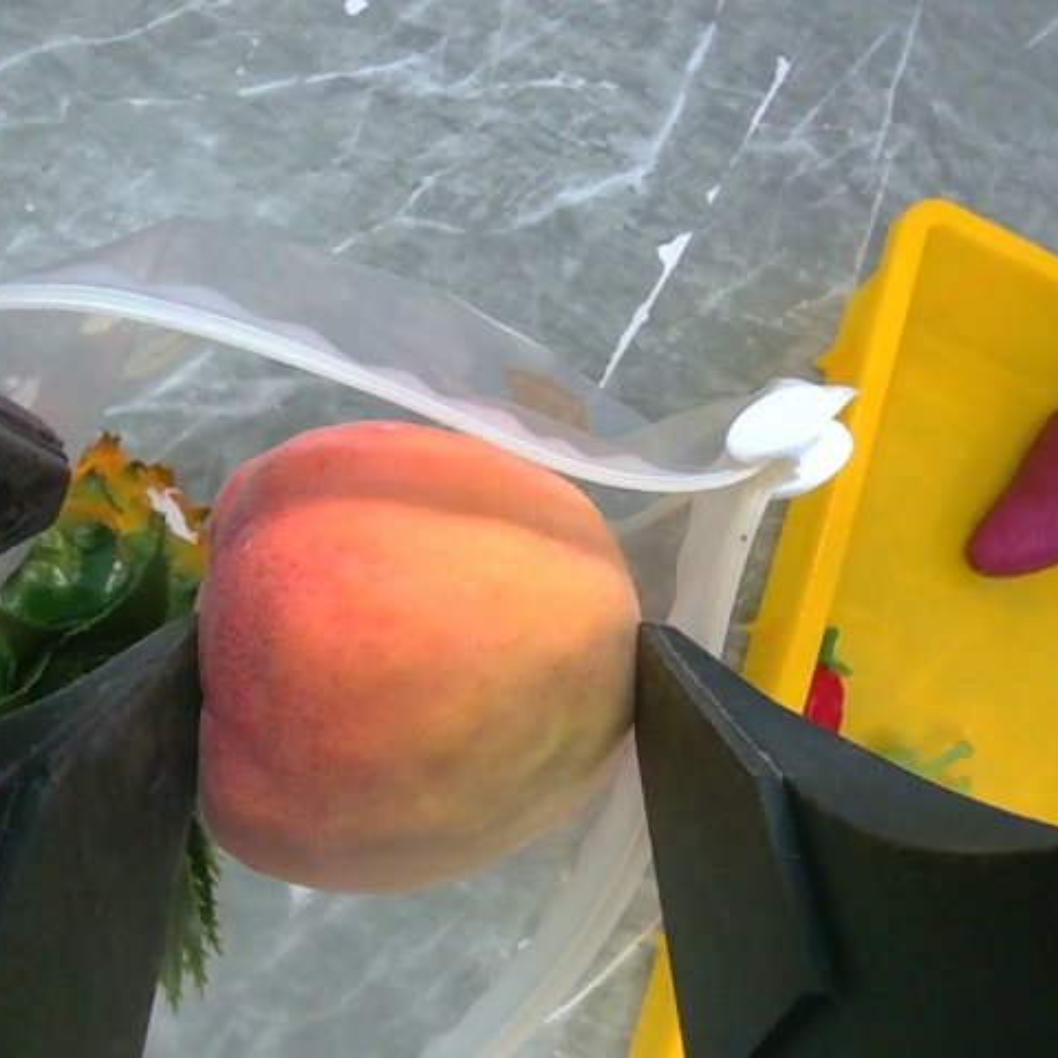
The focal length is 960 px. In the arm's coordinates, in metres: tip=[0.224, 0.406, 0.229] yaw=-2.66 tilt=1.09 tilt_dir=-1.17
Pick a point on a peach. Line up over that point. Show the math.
Peach: at (417, 589)
Where the gripper would land: (427, 644)
Error right in the image: about -0.004 m
Error up in the image: about 0.005 m
Image right, in the arm's axes = (cos(yaw), sin(yaw)) = (cos(-2.66), sin(-2.66)) = (-0.886, -0.463)
Image up, in the arm's axes = (-sin(yaw), cos(yaw)) = (0.463, -0.886)
Move = error right * image right + error up * image up = -0.004 * (-0.886, -0.463) + 0.005 * (0.463, -0.886) = (0.006, -0.003) m
Goal = tip + move = (0.224, 0.406) + (0.006, -0.003) = (0.230, 0.403) m
Length of the move = sqrt(0.006^2 + (-0.003)^2) = 0.007 m
Lined up already (within 0.02 m)? 0.007 < 0.02, so yes
